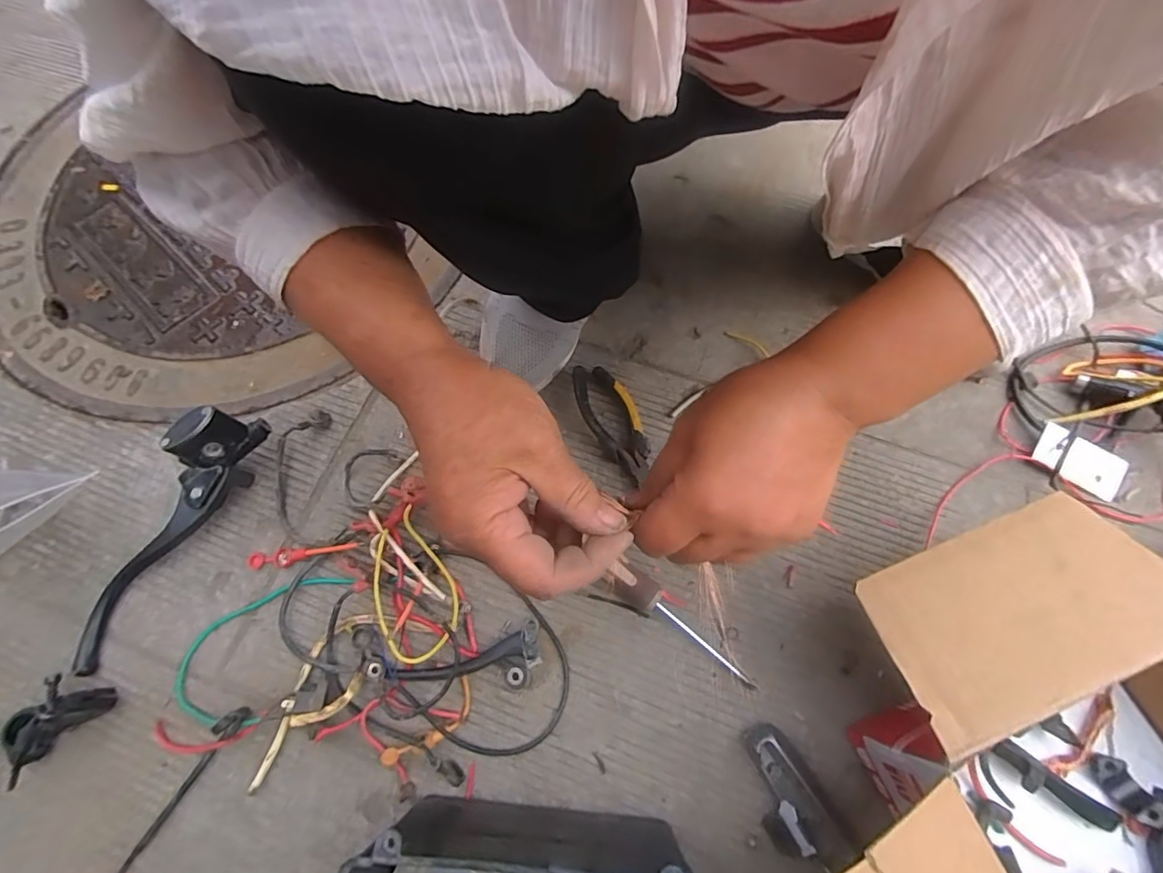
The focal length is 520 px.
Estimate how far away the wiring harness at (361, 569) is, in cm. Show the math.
Opposite edges: (173, 692), (569, 667)
Real size ~ 32.3 cm
Size in pixels = sqrt((569 - 173)**2 + (692 - 667)**2) = 397 px
Depth = focal length * real size / size in pixels = 520 * 32.3 / 397 = 42.3 cm
